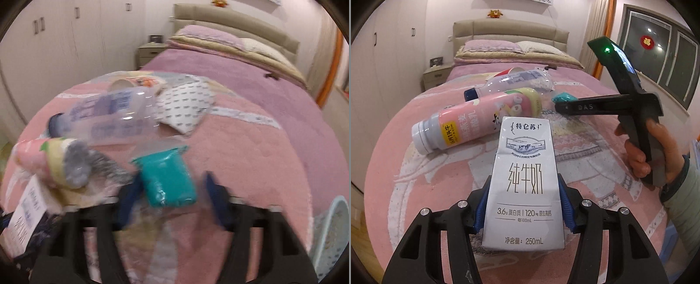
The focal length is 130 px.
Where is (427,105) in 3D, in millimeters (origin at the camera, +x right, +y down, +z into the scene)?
(-195, -77, 206)

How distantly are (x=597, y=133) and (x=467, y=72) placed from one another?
112.1cm

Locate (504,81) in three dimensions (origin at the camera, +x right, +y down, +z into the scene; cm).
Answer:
(-3.5, -10.3, 19.9)

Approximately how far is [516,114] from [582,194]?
123 millimetres

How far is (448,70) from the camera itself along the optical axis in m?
1.42

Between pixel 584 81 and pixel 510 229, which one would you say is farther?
pixel 584 81

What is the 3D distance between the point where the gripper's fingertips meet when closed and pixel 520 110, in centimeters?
8.3

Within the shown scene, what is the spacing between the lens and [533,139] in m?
0.13

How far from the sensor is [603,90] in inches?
42.42

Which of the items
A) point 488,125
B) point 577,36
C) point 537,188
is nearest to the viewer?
point 537,188

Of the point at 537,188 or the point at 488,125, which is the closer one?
the point at 537,188

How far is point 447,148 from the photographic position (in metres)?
0.15

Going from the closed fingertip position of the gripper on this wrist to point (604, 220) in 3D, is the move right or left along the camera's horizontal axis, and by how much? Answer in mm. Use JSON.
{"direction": "right", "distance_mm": 47}

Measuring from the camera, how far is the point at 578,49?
2.06 m

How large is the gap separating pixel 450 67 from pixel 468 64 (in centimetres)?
57.0

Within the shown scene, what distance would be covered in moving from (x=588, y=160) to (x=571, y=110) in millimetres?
72

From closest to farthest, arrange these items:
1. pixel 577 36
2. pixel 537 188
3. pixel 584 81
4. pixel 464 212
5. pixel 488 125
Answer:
1. pixel 464 212
2. pixel 537 188
3. pixel 488 125
4. pixel 584 81
5. pixel 577 36

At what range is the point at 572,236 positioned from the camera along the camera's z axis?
104 mm

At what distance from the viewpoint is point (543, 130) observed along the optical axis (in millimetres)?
136

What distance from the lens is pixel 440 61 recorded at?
1.47 metres

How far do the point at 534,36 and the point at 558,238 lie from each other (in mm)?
2340

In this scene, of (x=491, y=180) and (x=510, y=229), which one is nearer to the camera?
(x=510, y=229)

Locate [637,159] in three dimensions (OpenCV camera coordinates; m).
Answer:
(0.158, 0.022, 0.139)

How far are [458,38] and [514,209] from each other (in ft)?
7.01

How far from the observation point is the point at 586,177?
0.15 metres

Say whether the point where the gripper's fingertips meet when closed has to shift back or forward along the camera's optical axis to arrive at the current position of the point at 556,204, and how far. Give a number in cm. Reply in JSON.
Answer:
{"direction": "back", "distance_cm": 4.4}

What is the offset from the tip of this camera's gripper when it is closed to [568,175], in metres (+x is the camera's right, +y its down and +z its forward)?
(0.051, 0.003, 0.022)
